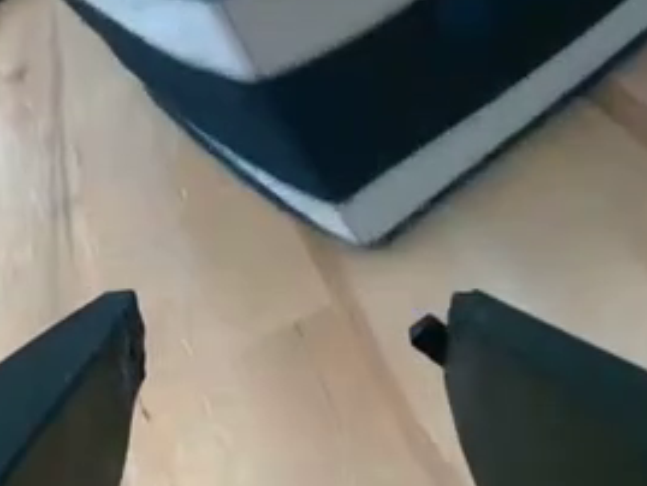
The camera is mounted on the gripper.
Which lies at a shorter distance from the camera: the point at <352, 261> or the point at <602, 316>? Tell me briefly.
The point at <602, 316>, I think.
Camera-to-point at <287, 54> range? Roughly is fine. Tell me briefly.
The camera is 21 centimetres from the point at <287, 54>.
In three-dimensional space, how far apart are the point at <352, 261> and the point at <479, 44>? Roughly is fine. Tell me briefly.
Approximately 9 centimetres.
